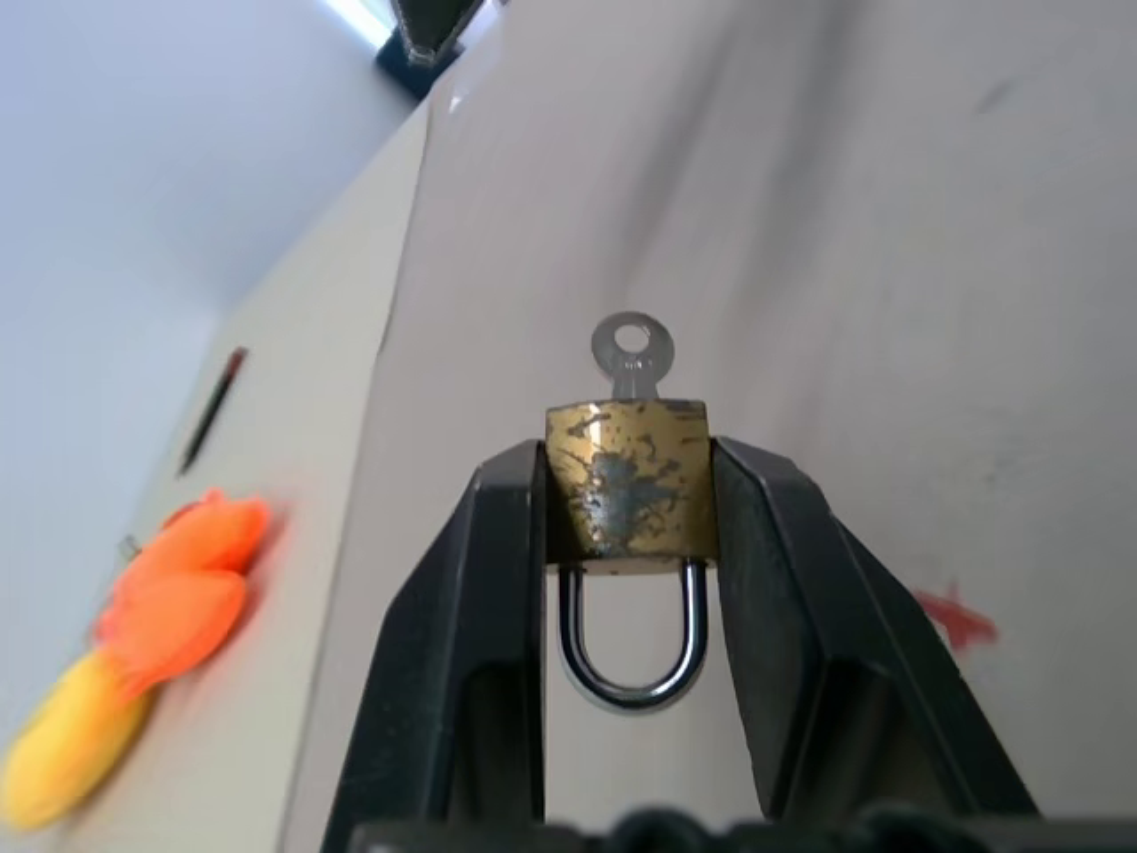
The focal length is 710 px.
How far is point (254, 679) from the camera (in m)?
0.302
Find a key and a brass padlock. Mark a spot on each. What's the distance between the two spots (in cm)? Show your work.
Key: at (629, 363), depth ~ 9.7 cm
Brass padlock: at (626, 482), depth ~ 8.7 cm
Offset in the image plane ~ 1.6 cm
Depth offset = 9.7 - 8.7 = 1.0 cm
Straight-line distance = sqrt(offset in the image plane**2 + depth offset**2) = sqrt(1.6**2 + 1.0**2) = 1.9 cm
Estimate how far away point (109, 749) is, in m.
0.336
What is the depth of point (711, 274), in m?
0.203
